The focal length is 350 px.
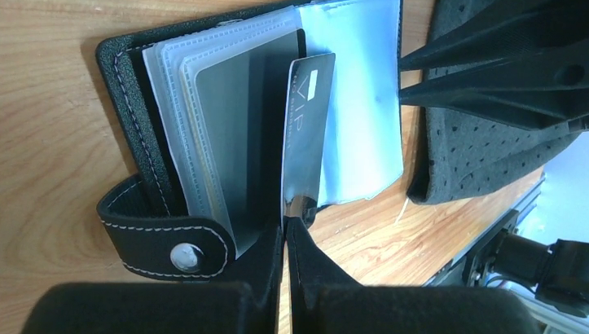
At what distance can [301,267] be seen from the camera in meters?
0.088

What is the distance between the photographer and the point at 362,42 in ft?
0.526

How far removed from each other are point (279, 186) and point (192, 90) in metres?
0.053

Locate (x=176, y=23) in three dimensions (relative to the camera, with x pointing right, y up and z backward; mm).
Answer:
(-37, 45, -111)

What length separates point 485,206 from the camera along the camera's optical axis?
1.472ft

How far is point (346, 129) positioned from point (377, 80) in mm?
29

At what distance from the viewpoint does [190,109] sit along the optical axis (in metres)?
0.108

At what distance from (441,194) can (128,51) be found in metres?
0.236

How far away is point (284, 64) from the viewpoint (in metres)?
0.134

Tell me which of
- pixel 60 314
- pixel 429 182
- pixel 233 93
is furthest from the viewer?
pixel 429 182

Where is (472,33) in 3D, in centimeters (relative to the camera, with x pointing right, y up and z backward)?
(8.3, 6.2, -16.5)

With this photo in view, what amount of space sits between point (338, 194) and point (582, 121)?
12.7 cm

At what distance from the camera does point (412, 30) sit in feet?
0.695

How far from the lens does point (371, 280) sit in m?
0.266

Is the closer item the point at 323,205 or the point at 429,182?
the point at 323,205

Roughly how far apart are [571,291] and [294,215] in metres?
0.444

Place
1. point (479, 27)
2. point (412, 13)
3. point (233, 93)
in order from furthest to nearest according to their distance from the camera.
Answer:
point (412, 13), point (479, 27), point (233, 93)

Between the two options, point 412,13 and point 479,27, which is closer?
point 479,27

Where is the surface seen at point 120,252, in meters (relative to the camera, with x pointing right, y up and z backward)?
(-0.051, -0.025, -0.100)

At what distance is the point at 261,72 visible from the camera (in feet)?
0.412

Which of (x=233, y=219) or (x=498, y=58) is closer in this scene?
(x=233, y=219)

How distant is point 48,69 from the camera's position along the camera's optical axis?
9.1cm
